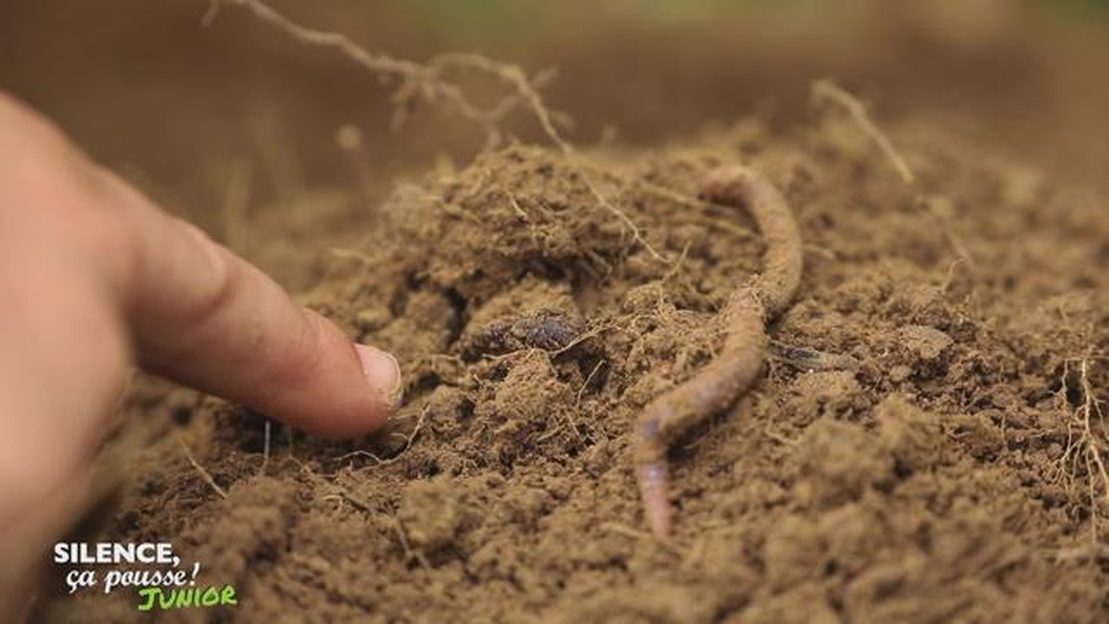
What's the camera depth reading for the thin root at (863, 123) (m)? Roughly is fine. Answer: 0.29 m.
